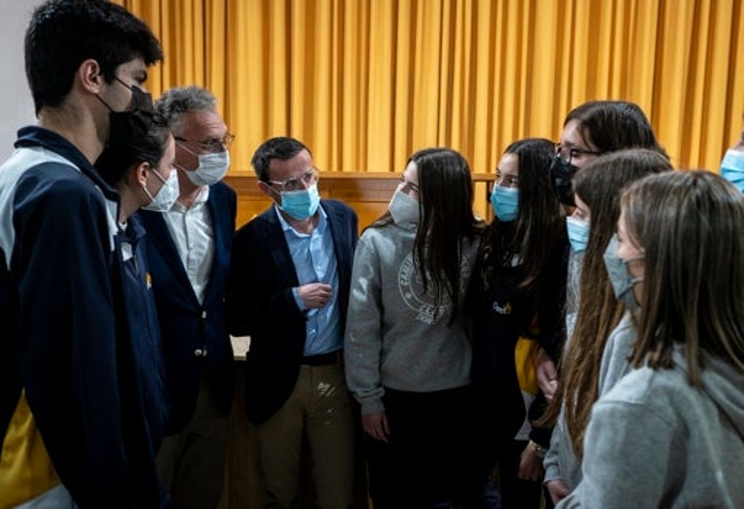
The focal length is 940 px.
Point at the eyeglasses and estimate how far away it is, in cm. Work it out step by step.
Pixel: (212, 143)
Edge pixels: (175, 139), (231, 143)
Apparent size = sqrt((231 - 175)**2 + (143 - 139)**2) = 56 px
Actual size ~ 15.0 cm
Depth = focal length * actual size / apparent size = 940 * 15.0 / 56 = 251.8 cm
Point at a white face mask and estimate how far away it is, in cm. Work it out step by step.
Pixel: (209, 168)
Edge pixels: (188, 178), (229, 158)
Apparent size = sqrt((229 - 188)**2 + (178 - 158)**2) = 46 px
Actual size ~ 12.1 cm
Depth = focal length * actual size / apparent size = 940 * 12.1 / 46 = 247.3 cm
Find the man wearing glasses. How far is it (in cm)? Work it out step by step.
Pixel: (193, 299)
Edge pixels: (193, 86), (196, 506)
Apparent size = sqrt((196 - 193)**2 + (506 - 86)**2) = 420 px
Actual size ~ 110.5 cm
Depth = focal length * actual size / apparent size = 940 * 110.5 / 420 = 247.3 cm
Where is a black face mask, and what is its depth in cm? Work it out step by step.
Pixel: (130, 118)
Edge pixels: (115, 146), (143, 91)
Apparent size = sqrt((143 - 115)**2 + (146 - 91)**2) = 62 px
Actual size ~ 12.6 cm
Depth = focal length * actual size / apparent size = 940 * 12.6 / 62 = 191.0 cm
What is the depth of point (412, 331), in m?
2.439
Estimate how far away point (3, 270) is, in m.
1.694
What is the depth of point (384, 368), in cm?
246.3
